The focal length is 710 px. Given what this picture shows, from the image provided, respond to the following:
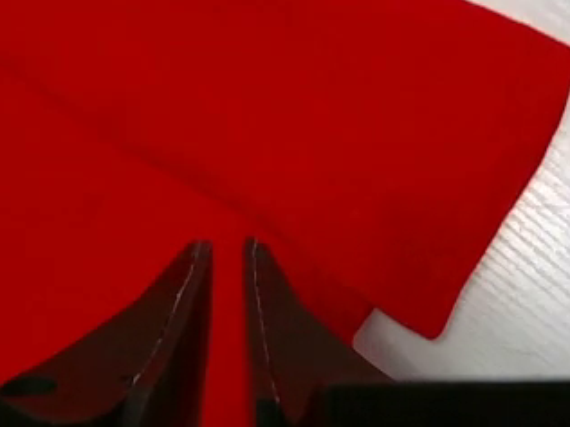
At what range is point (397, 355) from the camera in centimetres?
22.2

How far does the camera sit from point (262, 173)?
0.22 m

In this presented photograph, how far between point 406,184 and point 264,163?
45mm

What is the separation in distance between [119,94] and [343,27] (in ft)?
0.26

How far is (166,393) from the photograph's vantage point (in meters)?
0.09

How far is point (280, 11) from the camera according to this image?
0.735 feet

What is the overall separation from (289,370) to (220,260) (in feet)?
0.49

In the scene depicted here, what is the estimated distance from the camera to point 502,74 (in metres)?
0.21

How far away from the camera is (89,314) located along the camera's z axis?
0.24m

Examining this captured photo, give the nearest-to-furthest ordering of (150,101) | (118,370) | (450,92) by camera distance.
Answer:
(118,370) < (450,92) < (150,101)

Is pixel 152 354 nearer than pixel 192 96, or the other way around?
pixel 152 354

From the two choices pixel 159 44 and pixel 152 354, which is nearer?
pixel 152 354

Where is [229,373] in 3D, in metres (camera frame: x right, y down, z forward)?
(-0.018, 0.051, 0.226)

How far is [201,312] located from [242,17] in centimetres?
12.5

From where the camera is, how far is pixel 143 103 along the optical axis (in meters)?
0.23

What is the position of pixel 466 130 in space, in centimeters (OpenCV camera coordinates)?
(5.3, -2.5, 21.0)

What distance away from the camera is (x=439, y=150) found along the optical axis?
0.693 feet

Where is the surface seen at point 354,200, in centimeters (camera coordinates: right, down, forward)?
(2.1, -0.4, 21.5)

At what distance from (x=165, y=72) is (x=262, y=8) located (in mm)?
39

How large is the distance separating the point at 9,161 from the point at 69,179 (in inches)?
0.97

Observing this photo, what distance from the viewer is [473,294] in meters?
0.22

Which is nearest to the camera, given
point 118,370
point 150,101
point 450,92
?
point 118,370
